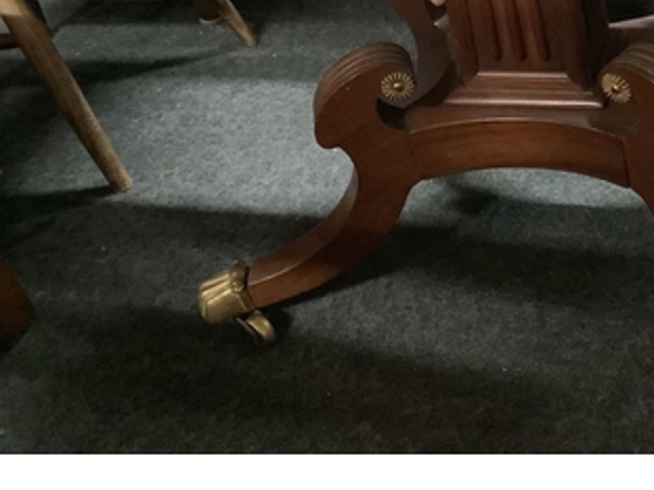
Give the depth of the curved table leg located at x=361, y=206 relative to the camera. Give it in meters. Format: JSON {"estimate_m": 1.42}
